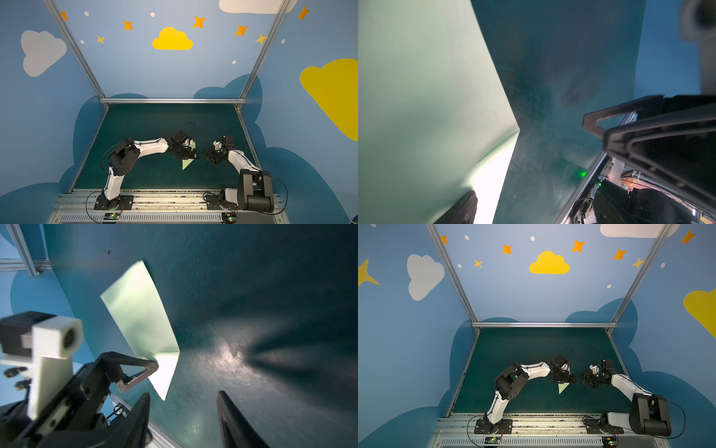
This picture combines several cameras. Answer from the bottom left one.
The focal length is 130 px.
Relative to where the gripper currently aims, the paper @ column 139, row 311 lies 5.4 cm to the left and 2.8 cm up.
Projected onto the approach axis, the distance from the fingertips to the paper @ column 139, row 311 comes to 10.5 cm.
